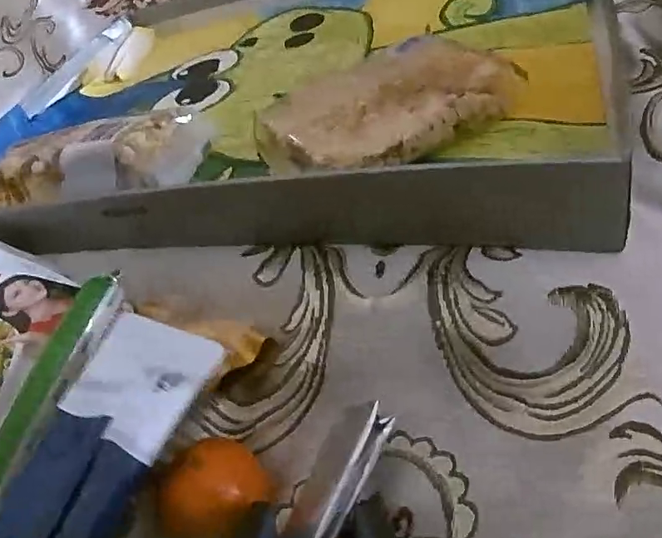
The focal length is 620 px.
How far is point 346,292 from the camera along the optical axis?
0.200m

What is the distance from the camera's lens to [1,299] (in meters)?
0.238

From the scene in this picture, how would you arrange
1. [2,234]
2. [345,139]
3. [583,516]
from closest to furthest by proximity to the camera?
[583,516] < [345,139] < [2,234]

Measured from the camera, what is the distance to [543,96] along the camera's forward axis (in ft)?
0.855

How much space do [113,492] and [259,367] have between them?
2.46 inches

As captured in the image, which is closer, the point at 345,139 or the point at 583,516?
the point at 583,516

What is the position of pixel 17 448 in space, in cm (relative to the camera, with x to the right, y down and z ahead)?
(-10.6, 5.7, 18.2)

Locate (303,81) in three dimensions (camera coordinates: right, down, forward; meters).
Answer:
(-0.015, -0.107, 0.339)

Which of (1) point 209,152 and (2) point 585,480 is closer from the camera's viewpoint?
(2) point 585,480

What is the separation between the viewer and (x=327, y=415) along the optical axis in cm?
18.0

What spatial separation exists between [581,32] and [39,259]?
0.299m

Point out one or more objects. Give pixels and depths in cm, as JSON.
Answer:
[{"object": "silver sachet", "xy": [331, 492], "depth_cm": 12.4}, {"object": "grey tray", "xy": [302, 218], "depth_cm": 21.1}, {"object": "tablecloth", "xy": [511, 326], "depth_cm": 17.7}]

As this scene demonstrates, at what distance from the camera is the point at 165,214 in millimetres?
232

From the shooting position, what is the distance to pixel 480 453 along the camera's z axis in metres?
0.158

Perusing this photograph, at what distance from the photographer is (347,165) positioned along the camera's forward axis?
0.229 metres

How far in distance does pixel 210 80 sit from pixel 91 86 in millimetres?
107

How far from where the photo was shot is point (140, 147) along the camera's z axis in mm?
275

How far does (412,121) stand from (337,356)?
0.338ft
